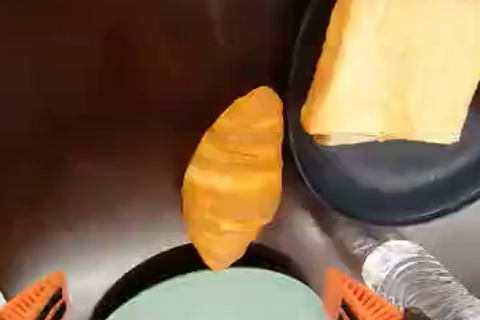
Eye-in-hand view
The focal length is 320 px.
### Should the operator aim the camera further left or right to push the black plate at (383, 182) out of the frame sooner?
Left.

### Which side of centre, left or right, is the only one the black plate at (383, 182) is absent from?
Left.

